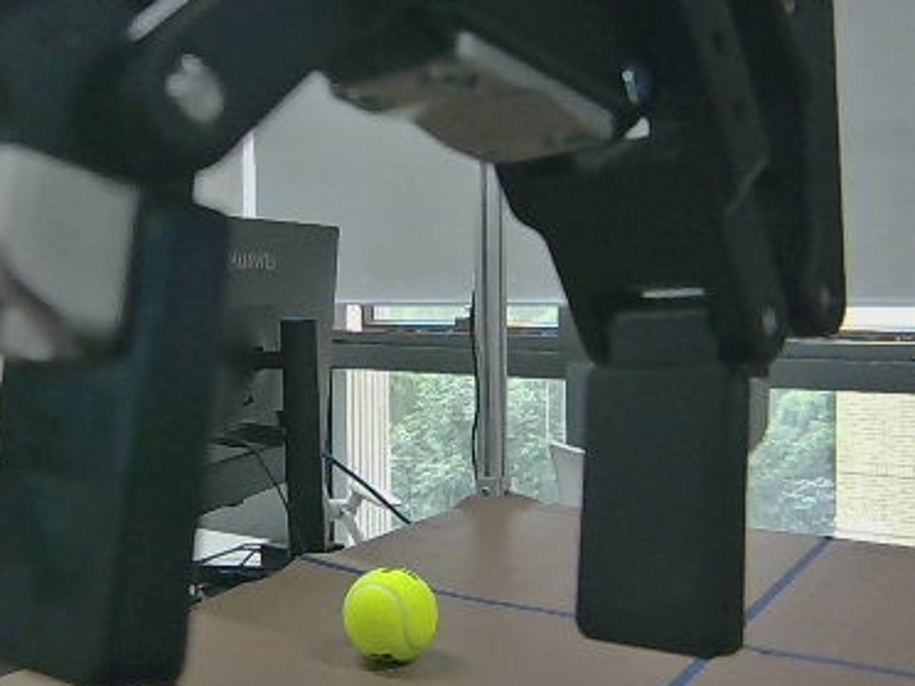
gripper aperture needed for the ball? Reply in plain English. The ball has a width of 0.068 metres.
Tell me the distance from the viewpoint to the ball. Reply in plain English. In camera coordinates, the ball has a depth of 0.821 metres.
